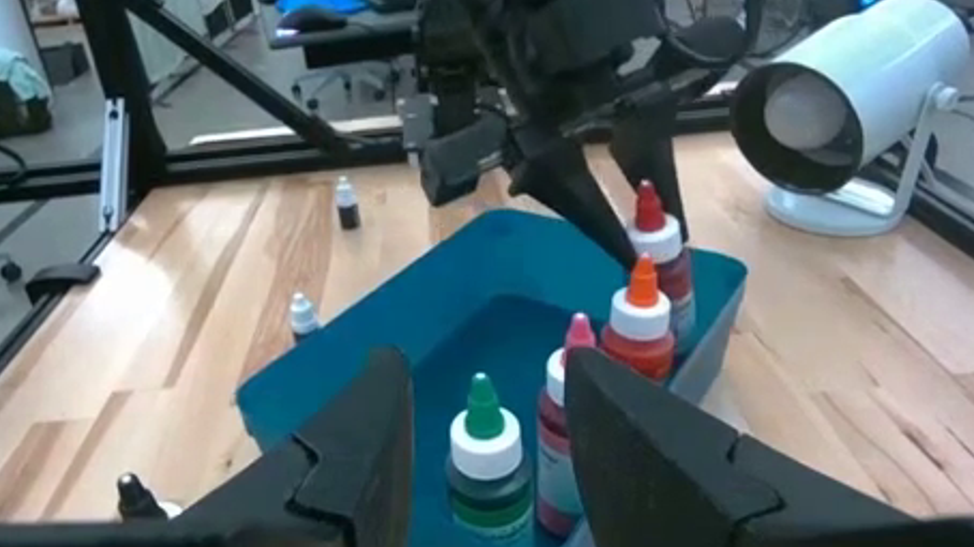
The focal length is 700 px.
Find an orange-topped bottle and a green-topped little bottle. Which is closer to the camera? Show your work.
Orange-topped bottle: at (638, 335), depth ≈ 31.7 cm
Green-topped little bottle: at (490, 466), depth ≈ 26.2 cm
Comparison: 26.2 < 31.7
Closer: green-topped little bottle
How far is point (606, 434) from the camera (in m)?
0.085
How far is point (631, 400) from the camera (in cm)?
8.4
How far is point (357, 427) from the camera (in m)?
0.076
